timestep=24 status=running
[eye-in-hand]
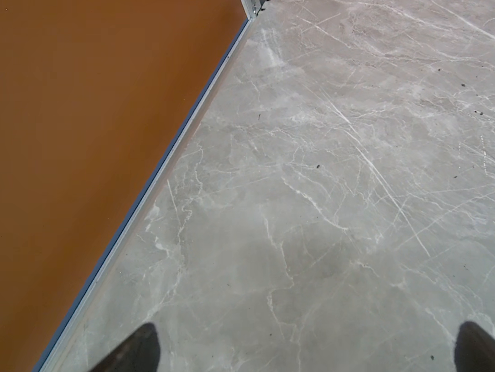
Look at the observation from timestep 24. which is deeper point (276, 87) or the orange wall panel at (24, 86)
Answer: My answer is point (276, 87).
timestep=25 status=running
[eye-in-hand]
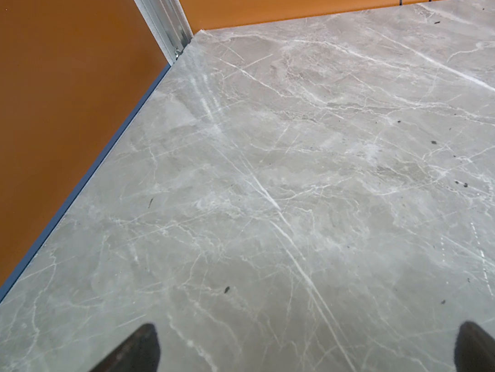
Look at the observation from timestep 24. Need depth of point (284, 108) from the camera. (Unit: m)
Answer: I'd say 0.359 m.
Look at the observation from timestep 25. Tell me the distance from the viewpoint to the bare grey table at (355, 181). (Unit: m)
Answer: 0.216 m.
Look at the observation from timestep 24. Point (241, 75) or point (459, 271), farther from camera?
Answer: My answer is point (241, 75).
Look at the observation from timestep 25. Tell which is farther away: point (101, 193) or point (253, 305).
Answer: Point (101, 193), it's more distant.
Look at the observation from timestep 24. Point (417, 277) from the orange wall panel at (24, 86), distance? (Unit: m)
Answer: About 0.352 m.
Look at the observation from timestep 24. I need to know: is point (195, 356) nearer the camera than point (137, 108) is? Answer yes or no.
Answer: Yes.
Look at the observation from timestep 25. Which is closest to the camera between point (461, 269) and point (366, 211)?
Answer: Point (461, 269).
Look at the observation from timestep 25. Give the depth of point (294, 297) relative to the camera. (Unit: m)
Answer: Its depth is about 0.183 m.
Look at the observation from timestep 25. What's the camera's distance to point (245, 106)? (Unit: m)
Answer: That's 0.322 m.
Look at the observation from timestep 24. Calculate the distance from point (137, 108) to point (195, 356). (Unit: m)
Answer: Straight line: 0.268 m.
